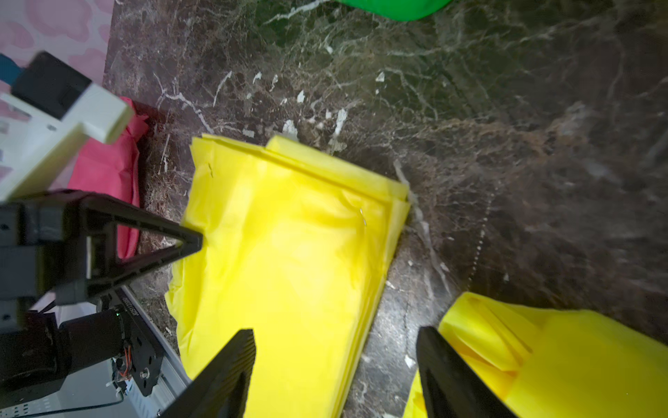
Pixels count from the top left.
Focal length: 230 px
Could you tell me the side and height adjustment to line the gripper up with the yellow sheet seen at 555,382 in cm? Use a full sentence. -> Centering the claw on the yellow sheet seen at 555,382 means moving it 9.4 cm to the right and 1.7 cm down.
